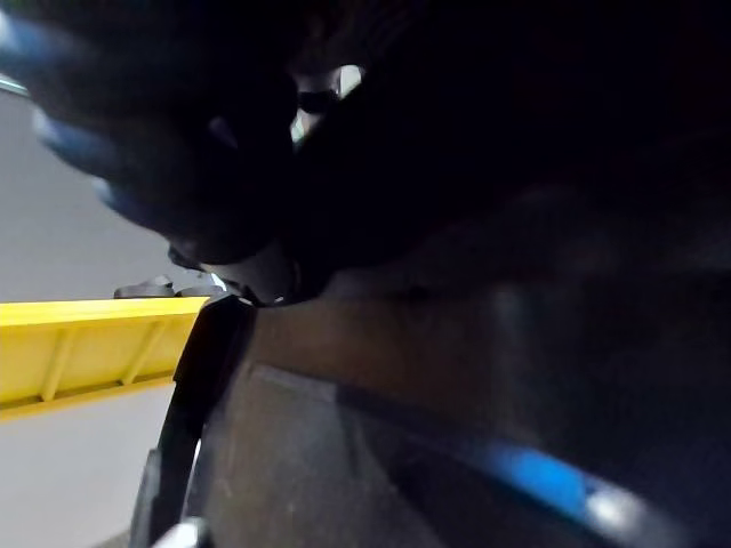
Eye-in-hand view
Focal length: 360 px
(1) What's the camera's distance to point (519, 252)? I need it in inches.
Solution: approx. 3.9 in
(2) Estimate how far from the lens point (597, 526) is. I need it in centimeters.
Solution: approx. 11.3 cm
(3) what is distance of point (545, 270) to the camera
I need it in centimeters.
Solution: approx. 9.9 cm
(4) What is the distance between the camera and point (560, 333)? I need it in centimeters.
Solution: approx. 10.4 cm
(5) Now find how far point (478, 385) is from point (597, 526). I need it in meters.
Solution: approx. 0.064 m
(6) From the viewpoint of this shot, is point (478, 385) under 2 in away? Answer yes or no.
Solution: no
